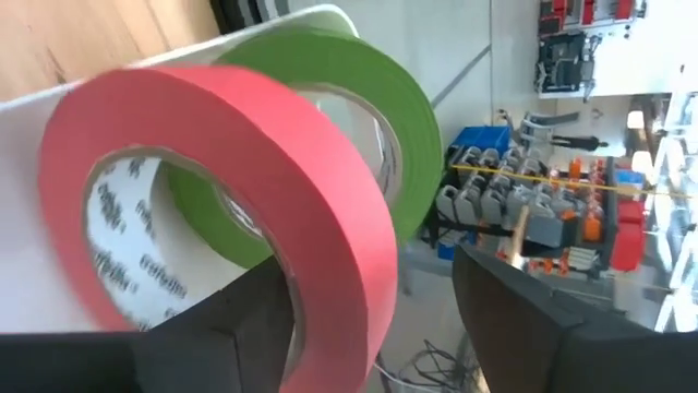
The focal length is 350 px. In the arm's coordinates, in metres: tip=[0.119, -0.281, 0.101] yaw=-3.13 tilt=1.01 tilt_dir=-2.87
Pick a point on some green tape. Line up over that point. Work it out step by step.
Green tape: pixel (307, 56)
Where the gripper would land: (198, 223)
Offset right in the picture ≈ 0.013 m
Offset up in the picture ≈ 0.068 m
Picture right, in the arm's axes = (cos(yaw), sin(yaw)) = (cos(-3.13), sin(-3.13)) = (-1.000, -0.012)
Picture up, in the arm's axes = (-sin(yaw), cos(yaw)) = (0.012, -1.000)
Move = offset right × picture right + offset up × picture up = 0.013 × (-1.000, -0.012) + 0.068 × (0.012, -1.000) = (-0.012, -0.068) m
Target = tip + move = (0.119, -0.281) + (-0.012, -0.068) = (0.107, -0.349) m
Distance to move = √((-0.012)² + (-0.068)²) = 0.069 m
Lined up before moving (within 0.02 m)? 0.069 ≥ 0.02, so no
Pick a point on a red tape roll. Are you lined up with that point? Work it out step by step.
Red tape roll: pixel (216, 116)
Where the gripper would land: (198, 223)
Offset right in the picture ≈ -0.044 m (measured in the arm's xy plane; from this camera angle, the point appears right of the landing spot)
Offset up in the picture ≈ 0.041 m
Picture right, in the arm's axes = (cos(yaw), sin(yaw)) = (cos(-3.13), sin(-3.13)) = (-1.000, -0.012)
Picture up, in the arm's axes = (-sin(yaw), cos(yaw)) = (0.012, -1.000)
Move = offset right × picture right + offset up × picture up = -0.044 × (-1.000, -0.012) + 0.041 × (0.012, -1.000) = (0.044, -0.040) m
Target = tip + move = (0.119, -0.281) + (0.044, -0.040) = (0.163, -0.321) m
Distance to move = √(0.044² + (-0.040)²) = 0.059 m
Lined up (within 0.02 m)? 0.059 ≥ 0.02, so no
